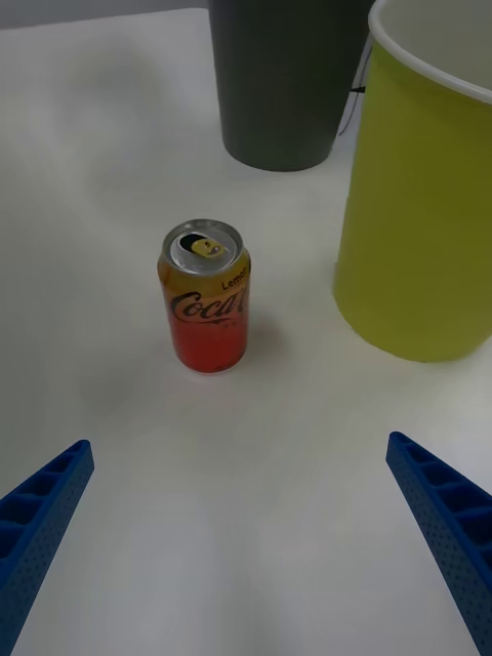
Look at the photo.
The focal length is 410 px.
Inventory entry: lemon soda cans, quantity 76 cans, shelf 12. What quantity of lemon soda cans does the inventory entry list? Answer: The entry lists 76 cans of lemon soda.
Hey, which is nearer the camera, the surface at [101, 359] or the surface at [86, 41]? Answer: The surface at [101, 359].
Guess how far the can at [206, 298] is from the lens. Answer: 26.6 centimeters.
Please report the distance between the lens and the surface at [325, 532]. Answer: 28.3 centimeters.
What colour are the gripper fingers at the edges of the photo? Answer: Blue
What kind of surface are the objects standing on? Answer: A plain white surface
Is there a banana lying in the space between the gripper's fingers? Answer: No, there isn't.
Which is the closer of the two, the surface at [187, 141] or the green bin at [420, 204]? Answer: The green bin at [420, 204].
